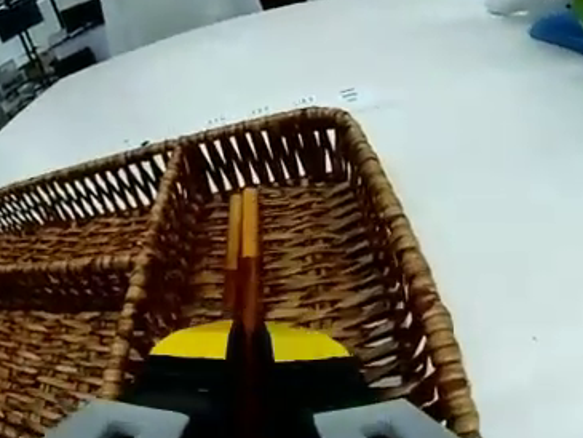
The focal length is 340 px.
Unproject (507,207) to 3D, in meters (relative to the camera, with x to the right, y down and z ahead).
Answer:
(0.124, -0.003, 0.165)

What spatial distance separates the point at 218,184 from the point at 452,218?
0.137 meters

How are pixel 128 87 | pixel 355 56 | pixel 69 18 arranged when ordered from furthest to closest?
1. pixel 69 18
2. pixel 128 87
3. pixel 355 56

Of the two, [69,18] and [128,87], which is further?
[69,18]

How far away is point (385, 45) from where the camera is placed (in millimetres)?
380

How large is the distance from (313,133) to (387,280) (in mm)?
89

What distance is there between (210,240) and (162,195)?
44 mm

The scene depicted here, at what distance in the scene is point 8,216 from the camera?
0.672ft

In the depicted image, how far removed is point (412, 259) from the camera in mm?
96

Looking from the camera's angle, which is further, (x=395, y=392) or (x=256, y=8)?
(x=256, y=8)

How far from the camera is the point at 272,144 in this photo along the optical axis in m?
0.182

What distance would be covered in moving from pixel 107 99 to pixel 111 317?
0.432m

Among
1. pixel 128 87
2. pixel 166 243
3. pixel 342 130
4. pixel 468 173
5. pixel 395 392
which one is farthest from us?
pixel 128 87

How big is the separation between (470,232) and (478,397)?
86mm

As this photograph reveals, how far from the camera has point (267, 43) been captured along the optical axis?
0.471 meters

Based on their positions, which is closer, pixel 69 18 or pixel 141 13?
pixel 141 13

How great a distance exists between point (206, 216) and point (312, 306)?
8.5 cm

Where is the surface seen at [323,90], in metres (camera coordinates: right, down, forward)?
(0.033, -0.123, 0.309)

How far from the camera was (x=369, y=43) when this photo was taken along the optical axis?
391 millimetres

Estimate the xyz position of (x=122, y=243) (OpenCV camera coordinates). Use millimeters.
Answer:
(-103, 17, 189)

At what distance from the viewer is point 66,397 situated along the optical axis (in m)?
0.118

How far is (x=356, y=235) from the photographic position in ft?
0.549

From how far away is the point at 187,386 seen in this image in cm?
7.1
